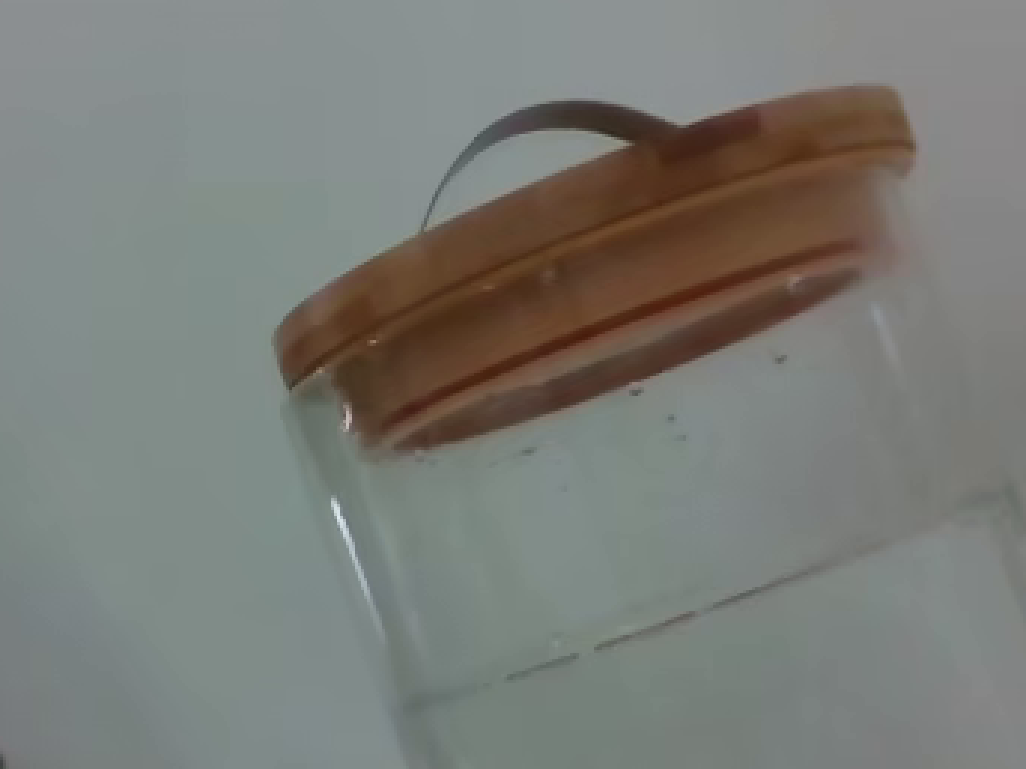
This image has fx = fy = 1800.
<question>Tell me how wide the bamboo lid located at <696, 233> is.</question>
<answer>I'd estimate 43 millimetres.</answer>
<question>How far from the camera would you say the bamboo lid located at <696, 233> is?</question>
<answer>That's 346 millimetres.</answer>
